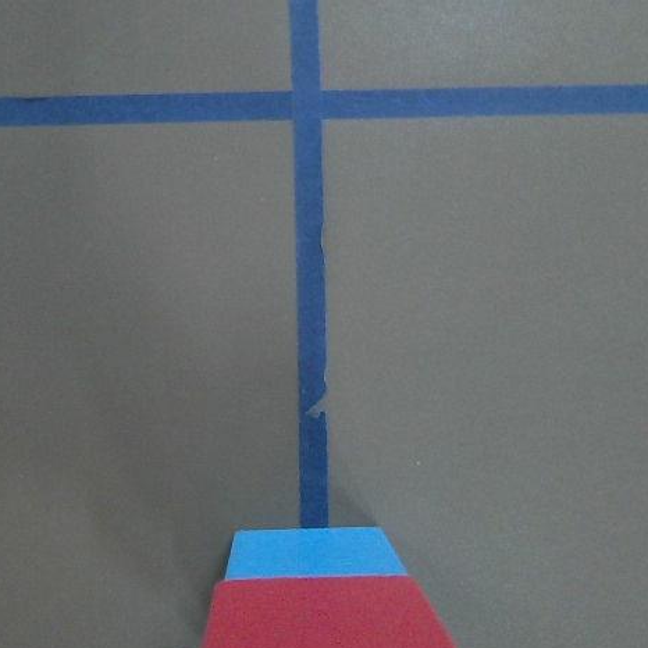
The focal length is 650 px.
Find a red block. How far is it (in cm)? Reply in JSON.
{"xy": [284, 622], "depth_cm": 14.8}
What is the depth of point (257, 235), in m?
0.223
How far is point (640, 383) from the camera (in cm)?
22.4
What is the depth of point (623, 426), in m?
0.224
